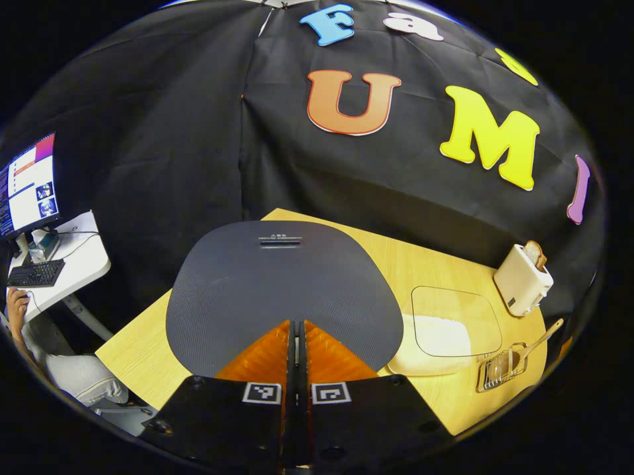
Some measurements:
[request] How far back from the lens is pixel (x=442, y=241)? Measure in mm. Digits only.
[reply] 601
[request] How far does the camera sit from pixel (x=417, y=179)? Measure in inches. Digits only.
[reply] 21.1
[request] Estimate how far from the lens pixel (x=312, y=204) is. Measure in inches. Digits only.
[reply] 28.8
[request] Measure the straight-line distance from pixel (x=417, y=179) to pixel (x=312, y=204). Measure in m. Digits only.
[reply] 0.371
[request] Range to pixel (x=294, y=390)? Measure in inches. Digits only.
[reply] 2.6
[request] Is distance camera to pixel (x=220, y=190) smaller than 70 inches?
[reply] yes
